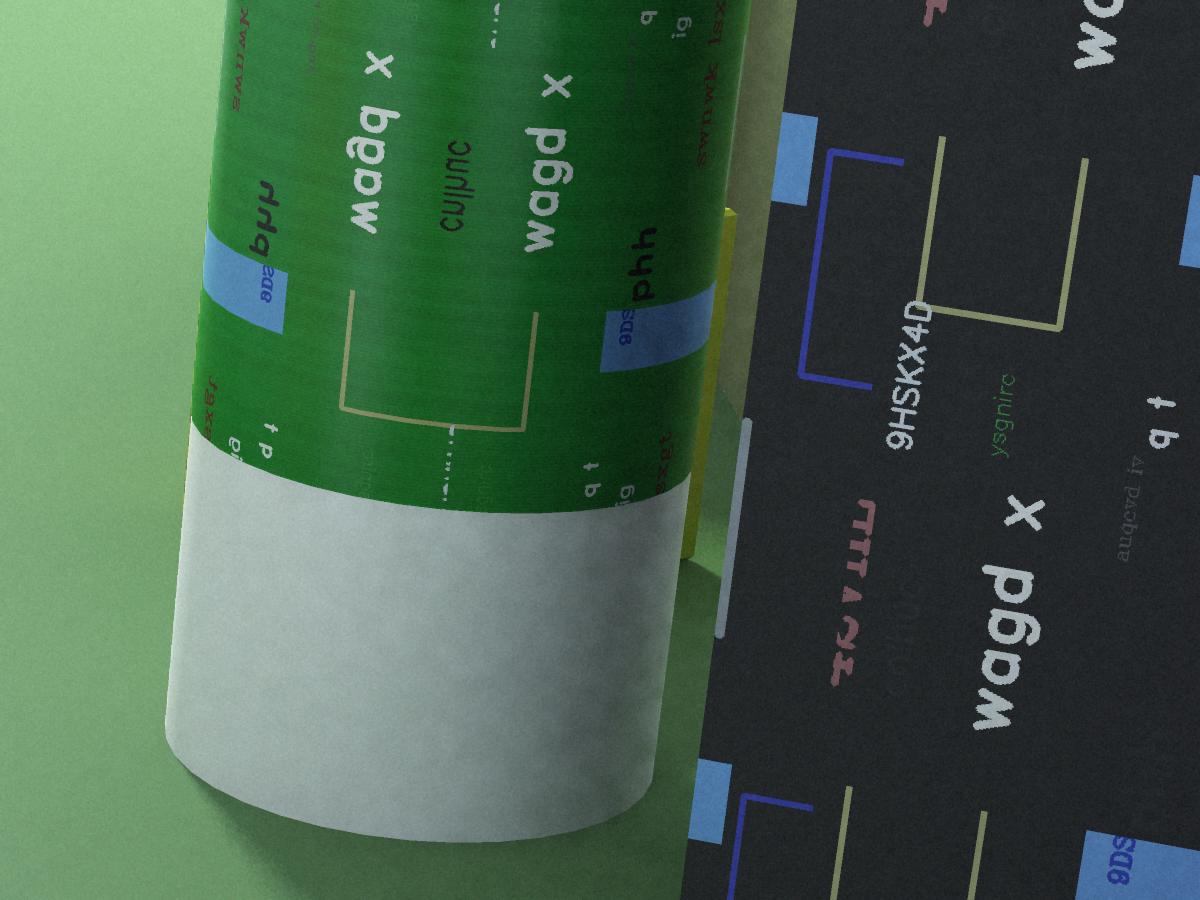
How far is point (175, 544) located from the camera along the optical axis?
509mm

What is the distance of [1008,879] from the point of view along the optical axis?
363mm

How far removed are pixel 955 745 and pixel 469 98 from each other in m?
0.089

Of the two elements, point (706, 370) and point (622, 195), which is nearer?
point (622, 195)

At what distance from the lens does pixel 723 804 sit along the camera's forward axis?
14.48 inches

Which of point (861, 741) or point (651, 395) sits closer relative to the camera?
point (861, 741)

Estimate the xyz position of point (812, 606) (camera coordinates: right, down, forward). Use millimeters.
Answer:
(21, 16, 360)

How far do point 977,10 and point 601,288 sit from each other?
0.244 feet

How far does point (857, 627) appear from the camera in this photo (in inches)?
14.17

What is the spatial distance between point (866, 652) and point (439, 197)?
0.242ft

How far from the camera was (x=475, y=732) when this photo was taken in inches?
16.31

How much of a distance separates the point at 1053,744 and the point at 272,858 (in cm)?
9.6

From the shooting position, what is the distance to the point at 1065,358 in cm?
34.9

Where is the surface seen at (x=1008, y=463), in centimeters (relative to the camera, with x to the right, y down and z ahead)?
(4.0, 0.1, 35.2)

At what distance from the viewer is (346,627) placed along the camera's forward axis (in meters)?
0.411

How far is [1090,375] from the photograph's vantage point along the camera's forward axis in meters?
0.348

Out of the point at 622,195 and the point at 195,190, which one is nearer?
the point at 622,195

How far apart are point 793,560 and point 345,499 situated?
0.068m

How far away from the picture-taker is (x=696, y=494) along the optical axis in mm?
524

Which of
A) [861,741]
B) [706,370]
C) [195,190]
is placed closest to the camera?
[861,741]

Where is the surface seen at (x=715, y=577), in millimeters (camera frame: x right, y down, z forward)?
(17, 18, 522)

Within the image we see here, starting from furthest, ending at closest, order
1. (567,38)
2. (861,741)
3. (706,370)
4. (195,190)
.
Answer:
(195,190)
(706,370)
(567,38)
(861,741)

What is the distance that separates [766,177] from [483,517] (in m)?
0.201
